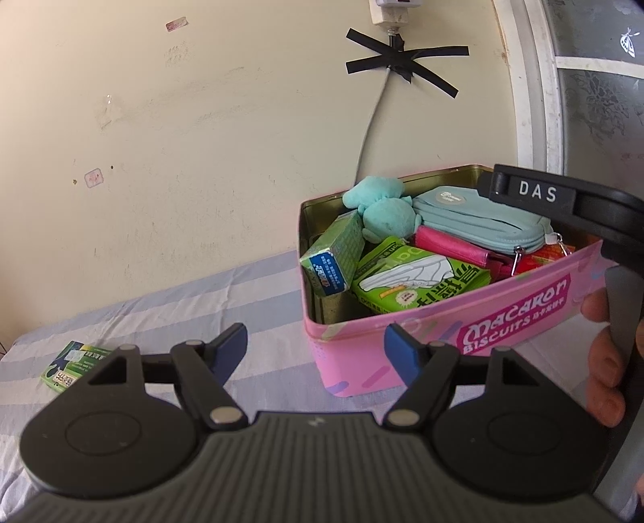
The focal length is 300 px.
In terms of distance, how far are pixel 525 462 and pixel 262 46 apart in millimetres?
467

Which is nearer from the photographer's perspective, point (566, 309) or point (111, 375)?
point (111, 375)

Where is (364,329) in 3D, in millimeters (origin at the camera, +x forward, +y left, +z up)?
(177, -31, -43)

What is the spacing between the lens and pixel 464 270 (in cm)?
22.4

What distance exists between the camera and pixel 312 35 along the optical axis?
1.127ft

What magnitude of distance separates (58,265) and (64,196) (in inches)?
5.35

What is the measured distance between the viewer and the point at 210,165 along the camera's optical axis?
1.318 feet

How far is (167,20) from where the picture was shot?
0.29 metres

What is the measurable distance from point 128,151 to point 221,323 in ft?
0.95

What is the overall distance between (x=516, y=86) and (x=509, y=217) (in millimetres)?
364

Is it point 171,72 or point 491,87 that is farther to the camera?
point 491,87

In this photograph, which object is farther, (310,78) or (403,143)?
(403,143)

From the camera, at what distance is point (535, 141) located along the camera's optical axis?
0.44 metres

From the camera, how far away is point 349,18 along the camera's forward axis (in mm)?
337

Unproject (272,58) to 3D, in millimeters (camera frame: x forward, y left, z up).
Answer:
(351, 58, 280)

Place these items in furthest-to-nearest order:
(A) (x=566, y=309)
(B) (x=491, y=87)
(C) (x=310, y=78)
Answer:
1. (B) (x=491, y=87)
2. (C) (x=310, y=78)
3. (A) (x=566, y=309)

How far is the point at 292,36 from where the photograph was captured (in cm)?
33.9

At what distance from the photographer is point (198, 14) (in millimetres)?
295

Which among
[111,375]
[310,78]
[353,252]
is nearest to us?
[111,375]

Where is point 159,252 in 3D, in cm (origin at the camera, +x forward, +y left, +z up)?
(44.1, 24.8, 1.1)

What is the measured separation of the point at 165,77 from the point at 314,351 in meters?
0.40

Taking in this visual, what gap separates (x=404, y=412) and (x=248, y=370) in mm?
221

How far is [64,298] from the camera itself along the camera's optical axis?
0.43 meters
